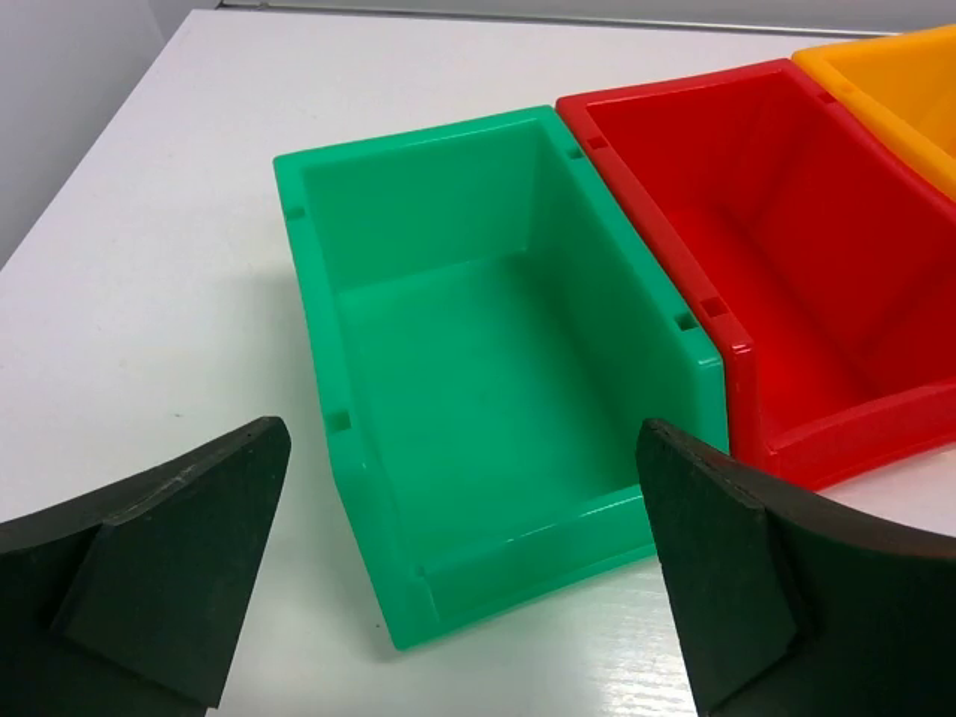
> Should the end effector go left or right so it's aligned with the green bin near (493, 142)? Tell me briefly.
The lateral correction needed for the green bin near (493, 142) is to the right.
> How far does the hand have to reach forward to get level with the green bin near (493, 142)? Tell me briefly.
To be level with the green bin near (493, 142), the gripper must still advance 5.6 inches.
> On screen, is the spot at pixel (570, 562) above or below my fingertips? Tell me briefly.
The spot at pixel (570, 562) appears below the fingertips in the image.
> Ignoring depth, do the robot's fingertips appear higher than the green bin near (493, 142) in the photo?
No.
